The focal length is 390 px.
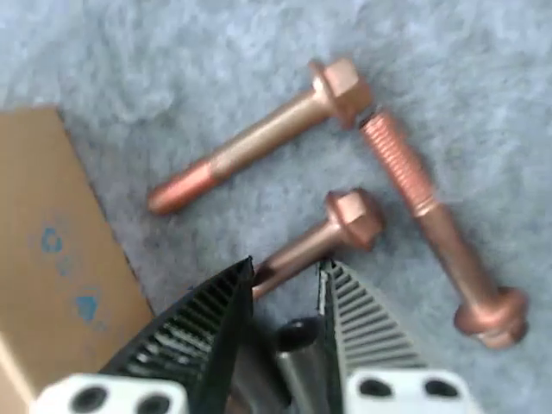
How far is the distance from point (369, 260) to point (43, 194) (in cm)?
10.1

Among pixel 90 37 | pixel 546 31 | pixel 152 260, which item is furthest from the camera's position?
pixel 152 260

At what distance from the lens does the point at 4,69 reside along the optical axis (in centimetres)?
12.6

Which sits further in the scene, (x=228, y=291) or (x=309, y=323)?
(x=309, y=323)

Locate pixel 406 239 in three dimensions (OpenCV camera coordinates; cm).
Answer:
(4.0, 1.0, 11.9)

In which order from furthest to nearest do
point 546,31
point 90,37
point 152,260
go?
point 152,260
point 90,37
point 546,31

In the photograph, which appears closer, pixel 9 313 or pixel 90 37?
pixel 9 313

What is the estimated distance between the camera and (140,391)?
7.2 centimetres

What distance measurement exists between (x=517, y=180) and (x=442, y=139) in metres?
0.023

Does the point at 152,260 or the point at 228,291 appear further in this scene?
the point at 152,260

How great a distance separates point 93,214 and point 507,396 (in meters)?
0.152

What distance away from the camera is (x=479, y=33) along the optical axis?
9.8 centimetres

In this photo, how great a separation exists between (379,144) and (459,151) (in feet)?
0.074

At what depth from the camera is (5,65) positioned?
12.5 centimetres

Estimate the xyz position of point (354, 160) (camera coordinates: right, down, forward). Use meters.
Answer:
(0.023, -0.014, 0.114)

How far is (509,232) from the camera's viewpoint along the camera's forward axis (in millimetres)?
112

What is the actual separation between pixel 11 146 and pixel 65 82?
0.027 metres

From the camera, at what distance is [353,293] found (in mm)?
107

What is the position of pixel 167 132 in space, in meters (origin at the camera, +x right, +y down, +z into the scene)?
(-0.034, -0.023, 0.122)

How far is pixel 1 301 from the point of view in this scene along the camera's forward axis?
0.094 m

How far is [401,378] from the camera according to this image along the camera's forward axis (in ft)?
0.259

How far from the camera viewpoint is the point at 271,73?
0.110m
